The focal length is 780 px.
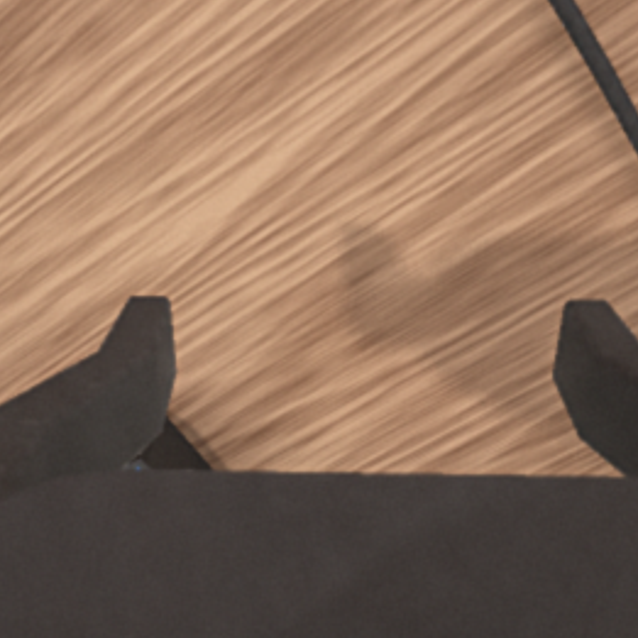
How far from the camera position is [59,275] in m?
0.234

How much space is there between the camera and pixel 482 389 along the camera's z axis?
0.847 ft

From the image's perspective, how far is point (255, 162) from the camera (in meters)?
0.212

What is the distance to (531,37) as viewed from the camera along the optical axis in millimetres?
191

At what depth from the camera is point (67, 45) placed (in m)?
0.192
